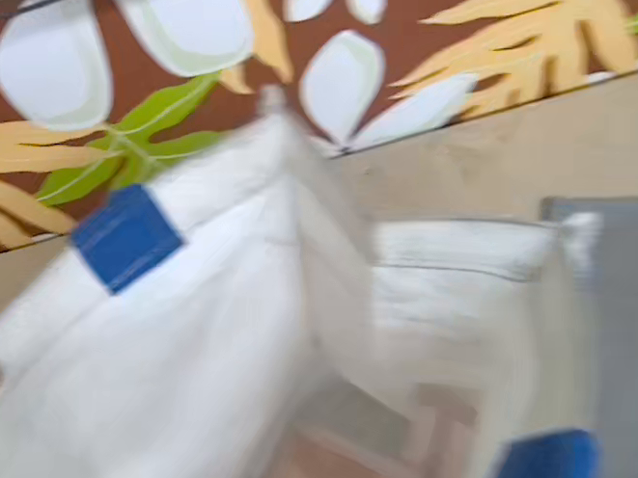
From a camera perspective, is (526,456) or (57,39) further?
(57,39)

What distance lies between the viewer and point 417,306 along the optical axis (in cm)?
27.1

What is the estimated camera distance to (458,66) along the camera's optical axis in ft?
1.824

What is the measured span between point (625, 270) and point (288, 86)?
273mm

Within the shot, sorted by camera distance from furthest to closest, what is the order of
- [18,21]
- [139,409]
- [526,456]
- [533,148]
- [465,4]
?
1. [533,148]
2. [465,4]
3. [18,21]
4. [139,409]
5. [526,456]

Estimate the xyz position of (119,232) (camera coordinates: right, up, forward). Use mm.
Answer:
(-82, 2, 254)

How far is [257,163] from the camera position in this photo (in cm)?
27.1

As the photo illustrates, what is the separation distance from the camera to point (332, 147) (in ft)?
1.910

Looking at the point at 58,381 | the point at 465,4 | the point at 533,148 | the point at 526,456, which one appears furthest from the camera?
the point at 533,148

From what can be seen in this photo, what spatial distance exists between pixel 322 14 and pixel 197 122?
12.5cm

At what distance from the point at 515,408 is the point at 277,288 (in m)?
0.134

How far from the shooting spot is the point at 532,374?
0.232 meters

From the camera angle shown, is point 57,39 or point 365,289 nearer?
point 365,289

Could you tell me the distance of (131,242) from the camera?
0.260m

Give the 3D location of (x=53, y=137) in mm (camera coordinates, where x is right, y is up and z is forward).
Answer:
(-212, 75, 495)

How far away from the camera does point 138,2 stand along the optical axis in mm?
435

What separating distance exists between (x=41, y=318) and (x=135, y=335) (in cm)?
4.8

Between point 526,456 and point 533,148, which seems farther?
point 533,148

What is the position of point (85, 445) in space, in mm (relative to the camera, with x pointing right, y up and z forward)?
(-111, -92, 289)

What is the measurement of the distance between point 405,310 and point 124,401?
137 mm

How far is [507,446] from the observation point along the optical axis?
21.8 cm

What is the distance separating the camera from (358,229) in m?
0.250

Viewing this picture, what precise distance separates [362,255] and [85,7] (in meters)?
0.286
